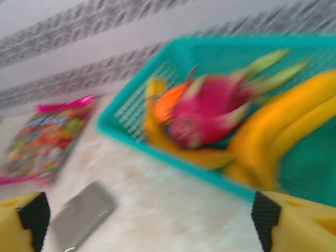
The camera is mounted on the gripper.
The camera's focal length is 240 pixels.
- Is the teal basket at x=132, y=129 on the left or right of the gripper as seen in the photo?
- left
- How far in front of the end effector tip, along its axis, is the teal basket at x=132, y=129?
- roughly 316 mm
